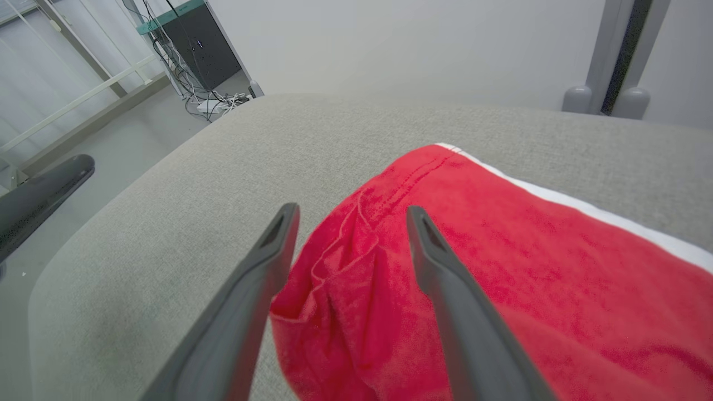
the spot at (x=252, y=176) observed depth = 30.5 centimeters.
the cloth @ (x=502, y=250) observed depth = 12.5 centimeters.
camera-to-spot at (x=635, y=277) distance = 10.5 centimeters.
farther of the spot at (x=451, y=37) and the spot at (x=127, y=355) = The spot at (x=451, y=37).
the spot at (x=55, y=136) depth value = 189.9 centimeters.
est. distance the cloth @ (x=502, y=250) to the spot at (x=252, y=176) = 26.0 centimeters.
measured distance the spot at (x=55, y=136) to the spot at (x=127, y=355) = 268.4 centimeters.
